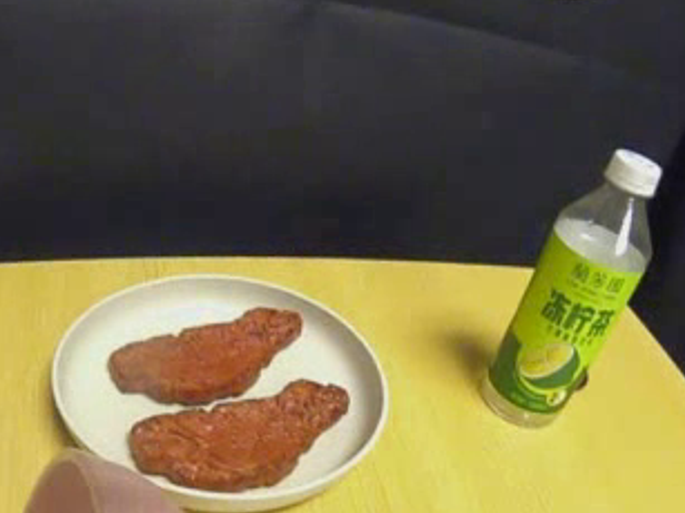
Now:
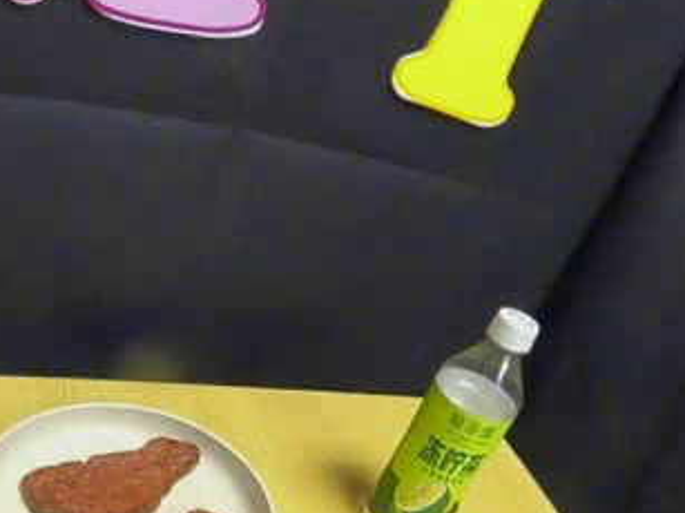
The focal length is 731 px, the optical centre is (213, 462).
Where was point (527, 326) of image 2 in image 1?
[648, 169]
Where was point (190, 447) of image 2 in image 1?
[291, 315]
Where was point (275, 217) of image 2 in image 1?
[367, 85]
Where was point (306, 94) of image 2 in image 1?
out of view
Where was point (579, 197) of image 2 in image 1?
out of view
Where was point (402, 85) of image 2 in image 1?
out of view
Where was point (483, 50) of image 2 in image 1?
out of view
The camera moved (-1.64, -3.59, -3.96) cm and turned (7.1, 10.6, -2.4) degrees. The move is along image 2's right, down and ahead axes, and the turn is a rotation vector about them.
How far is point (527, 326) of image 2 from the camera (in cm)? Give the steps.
Match in image 1: (648, 169)
Lens distortion: too large to triangulate
Depth ≈ 40.5 cm
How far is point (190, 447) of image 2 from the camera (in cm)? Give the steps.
Match in image 1: (291, 315)
Lens distortion: too large to triangulate
Depth ≈ 51.8 cm
